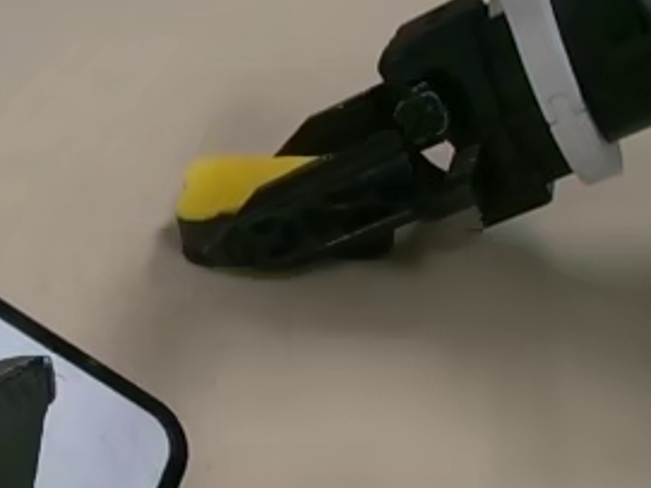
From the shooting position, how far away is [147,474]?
0.20 m

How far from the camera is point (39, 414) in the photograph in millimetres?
99

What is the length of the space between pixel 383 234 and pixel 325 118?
41 millimetres

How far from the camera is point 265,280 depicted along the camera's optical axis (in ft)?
1.01

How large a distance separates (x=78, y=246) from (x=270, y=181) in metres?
0.08

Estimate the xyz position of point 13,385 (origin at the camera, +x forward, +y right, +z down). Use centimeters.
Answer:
(9.0, -3.0, 1.4)

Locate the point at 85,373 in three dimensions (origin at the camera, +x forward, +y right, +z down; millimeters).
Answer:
(204, -53, 28)

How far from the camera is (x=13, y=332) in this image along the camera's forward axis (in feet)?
0.66

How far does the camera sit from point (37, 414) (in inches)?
3.86

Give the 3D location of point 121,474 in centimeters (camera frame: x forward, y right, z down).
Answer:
(19.3, -4.3, 4.8)

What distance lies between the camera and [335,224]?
292 mm

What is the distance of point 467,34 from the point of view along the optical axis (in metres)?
0.27

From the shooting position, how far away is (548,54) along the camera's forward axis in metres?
0.25

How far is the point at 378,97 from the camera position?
0.29 meters
